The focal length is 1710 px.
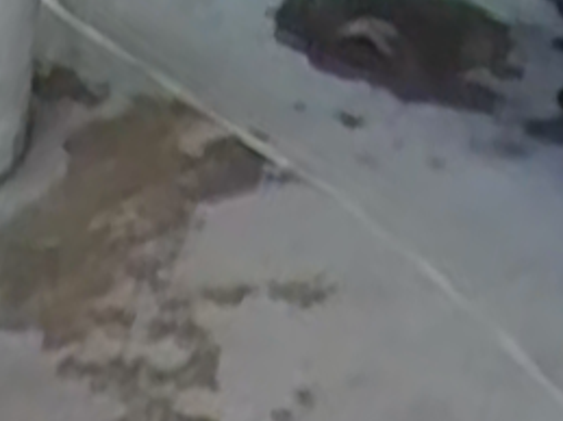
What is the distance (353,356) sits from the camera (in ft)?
4.857

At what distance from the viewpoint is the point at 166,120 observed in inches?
72.24

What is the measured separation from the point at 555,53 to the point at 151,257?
0.770 metres

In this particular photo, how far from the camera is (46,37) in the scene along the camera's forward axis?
2043mm

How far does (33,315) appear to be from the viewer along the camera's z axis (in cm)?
147.8

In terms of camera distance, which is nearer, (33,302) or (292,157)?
(33,302)

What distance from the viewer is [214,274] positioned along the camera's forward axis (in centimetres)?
157.4

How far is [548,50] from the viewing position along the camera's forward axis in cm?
215.8

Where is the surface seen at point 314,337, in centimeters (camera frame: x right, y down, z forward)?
(2.9, 11.1, 150.0)

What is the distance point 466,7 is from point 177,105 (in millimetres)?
525

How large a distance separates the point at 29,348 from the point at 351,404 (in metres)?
0.276

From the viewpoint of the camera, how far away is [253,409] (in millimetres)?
1391

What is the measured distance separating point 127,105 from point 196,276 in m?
0.336

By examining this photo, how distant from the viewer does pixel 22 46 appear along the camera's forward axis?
165.7 centimetres

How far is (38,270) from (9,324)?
2.92 inches

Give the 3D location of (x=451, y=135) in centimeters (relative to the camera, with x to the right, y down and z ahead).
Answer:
(18.9, -8.4, 189.9)

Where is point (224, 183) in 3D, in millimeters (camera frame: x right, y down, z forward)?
(-58, -28, 1735)

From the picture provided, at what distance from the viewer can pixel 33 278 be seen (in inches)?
59.48

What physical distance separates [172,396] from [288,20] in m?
0.796
